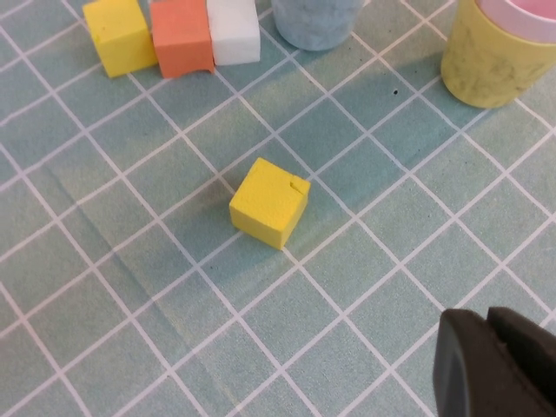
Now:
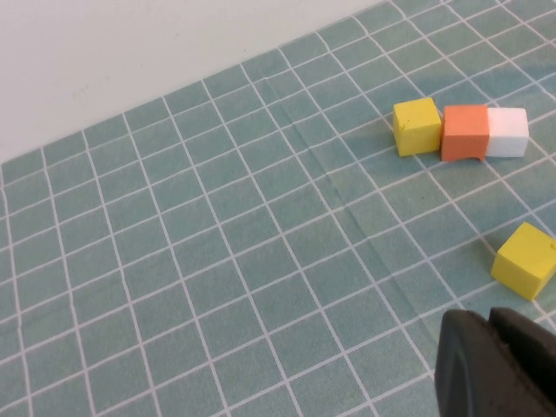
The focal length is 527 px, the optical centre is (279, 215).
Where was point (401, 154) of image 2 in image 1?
[111, 74]
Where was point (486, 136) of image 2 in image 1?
[208, 42]
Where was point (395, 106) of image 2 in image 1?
[85, 8]
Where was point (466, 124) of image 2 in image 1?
[179, 27]
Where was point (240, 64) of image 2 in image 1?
out of view
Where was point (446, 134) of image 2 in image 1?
[157, 44]
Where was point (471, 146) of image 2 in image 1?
[193, 56]
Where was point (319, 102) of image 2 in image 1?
out of view
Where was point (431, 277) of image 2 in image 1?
[164, 243]
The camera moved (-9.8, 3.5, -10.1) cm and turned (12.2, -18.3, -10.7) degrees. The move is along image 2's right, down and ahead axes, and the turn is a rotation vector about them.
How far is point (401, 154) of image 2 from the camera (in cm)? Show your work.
Same point in image 1: (111, 74)
Lens distortion: small
With the camera's turn undone = (111, 74) rotated by (-12.2, 18.3, 10.7) degrees = (304, 182)
Shift in x = 304 - 401 = -97 px
Pixels from centre = 304 - 279 = 25 px
Depth = (focal length * move right - pixels from centre * move ahead) / shift = (527 * (-9.8) - 25 * (-10.1)) / (-97) = (-5164.6 - (-252.5)) / (-97) = -4912.1 / (-97) = 50.6 cm
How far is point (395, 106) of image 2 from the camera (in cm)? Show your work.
Same point in image 1: (85, 8)
Lens distortion: small
With the camera's turn undone = (85, 8) rotated by (-12.2, 18.3, 10.7) degrees = (294, 123)
Shift in x = 294 - 395 = -101 px
Pixels from centre = 294 - 279 = 15 px
Depth = (focal length * move right - pixels from centre * move ahead) / shift = (527 * (-9.8) - 15 * (-10.1)) / (-101) = (-5164.6 - (-151.5)) / (-101) = -5013.1 / (-101) = 49.6 cm
